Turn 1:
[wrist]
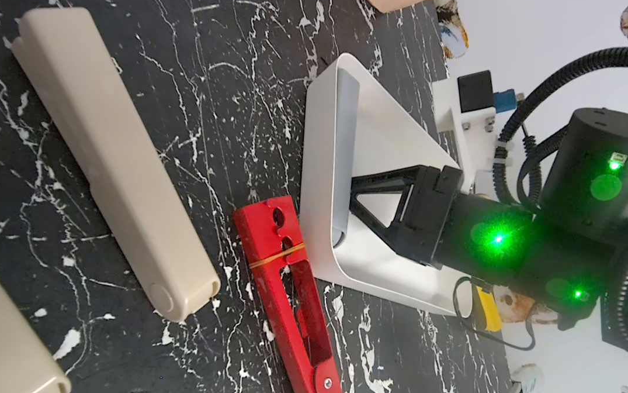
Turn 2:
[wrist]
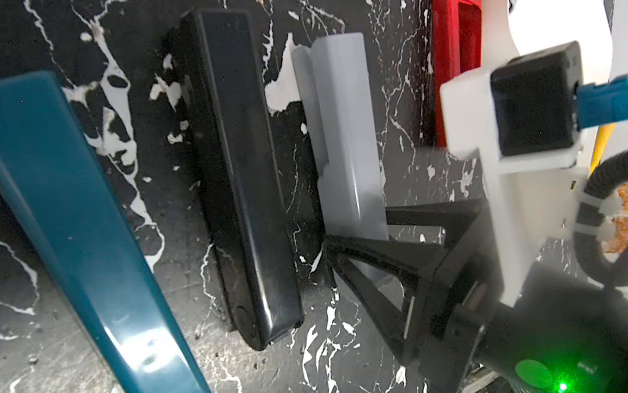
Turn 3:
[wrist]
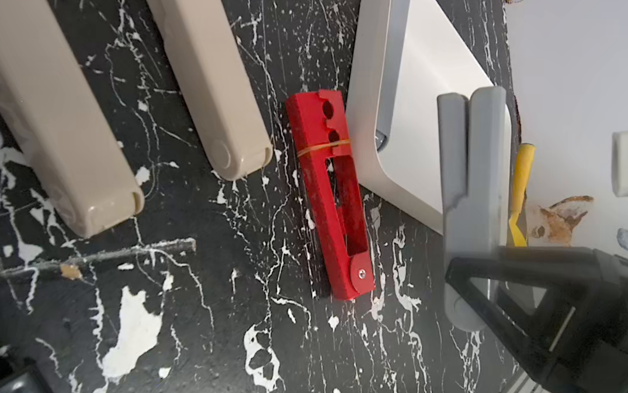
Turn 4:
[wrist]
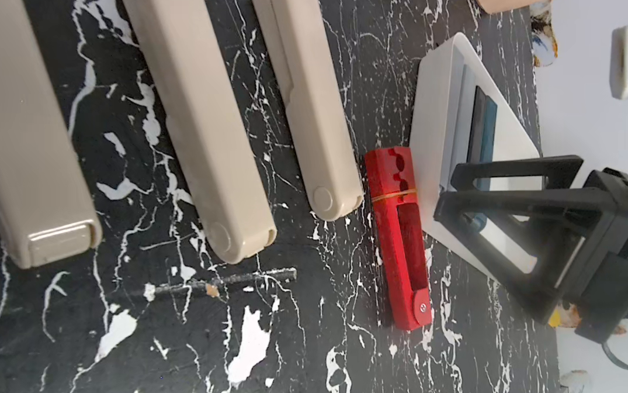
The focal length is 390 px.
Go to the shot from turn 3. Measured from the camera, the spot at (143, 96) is 220 millimeters away.
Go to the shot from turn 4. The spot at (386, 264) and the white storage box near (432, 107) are 140 millimeters apart.
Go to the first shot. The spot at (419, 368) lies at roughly 406 millimeters from the camera.
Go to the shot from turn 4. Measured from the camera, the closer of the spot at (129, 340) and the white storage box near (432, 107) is the spot at (129, 340).
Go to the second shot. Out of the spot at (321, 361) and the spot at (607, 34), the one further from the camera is the spot at (607, 34).
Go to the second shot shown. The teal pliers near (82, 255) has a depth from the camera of 130 millimeters.
